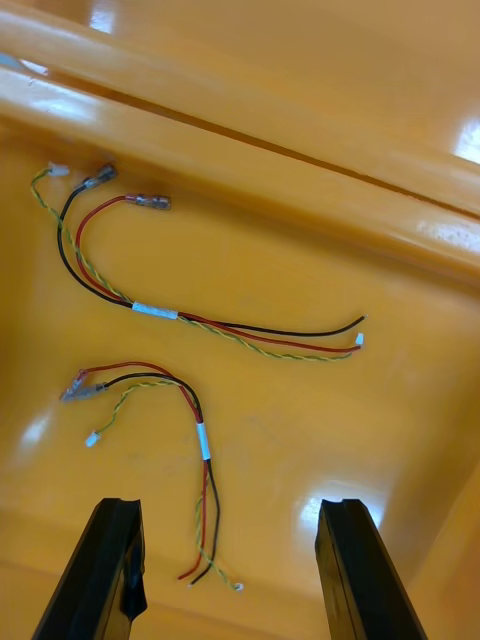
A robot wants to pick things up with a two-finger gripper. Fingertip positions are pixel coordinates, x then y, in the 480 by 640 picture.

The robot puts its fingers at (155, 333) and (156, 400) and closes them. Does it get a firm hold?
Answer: Yes

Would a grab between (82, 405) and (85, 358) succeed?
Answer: No

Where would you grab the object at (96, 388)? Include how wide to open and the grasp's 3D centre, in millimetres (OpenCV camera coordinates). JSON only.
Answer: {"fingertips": [[143, 395], [145, 343]], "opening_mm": 31, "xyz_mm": [-48, 27, 217]}

